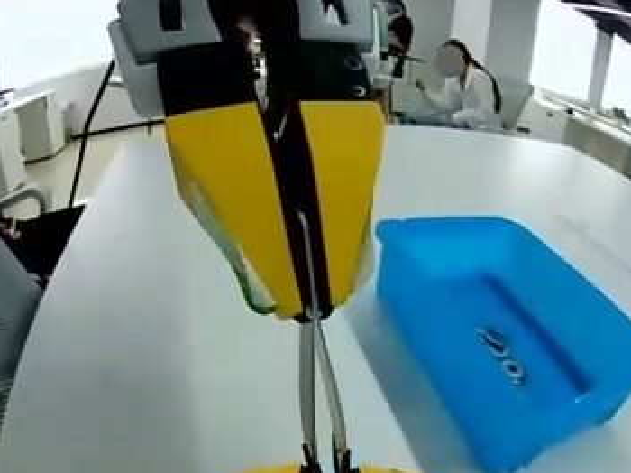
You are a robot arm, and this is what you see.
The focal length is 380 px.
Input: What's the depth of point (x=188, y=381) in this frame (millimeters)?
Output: Point (x=188, y=381) sits about 187 millimeters away.
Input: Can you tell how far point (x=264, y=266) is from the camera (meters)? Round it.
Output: Approximately 0.07 meters.
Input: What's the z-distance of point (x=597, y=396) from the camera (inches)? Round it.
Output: Around 5 inches.
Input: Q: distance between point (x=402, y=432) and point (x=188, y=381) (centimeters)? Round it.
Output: Estimated: 12 centimeters.
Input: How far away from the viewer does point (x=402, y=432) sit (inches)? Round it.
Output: Point (x=402, y=432) sits about 6 inches away.
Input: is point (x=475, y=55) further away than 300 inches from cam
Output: No
